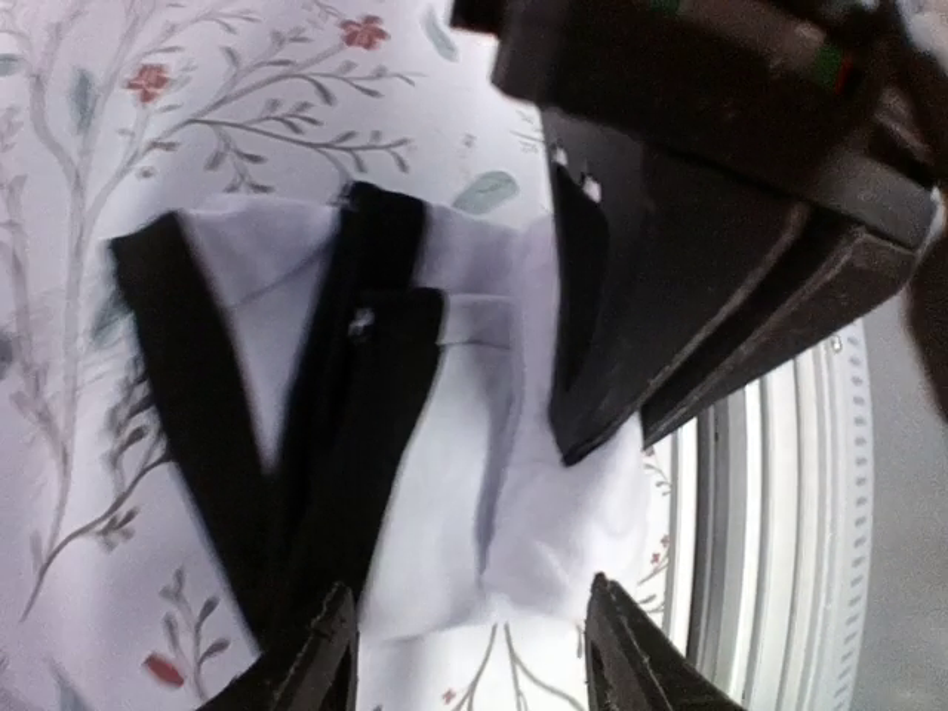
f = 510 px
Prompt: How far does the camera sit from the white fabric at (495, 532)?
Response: Around 12.1 cm.

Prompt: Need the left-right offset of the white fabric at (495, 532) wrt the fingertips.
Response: 0.6 cm right or so.

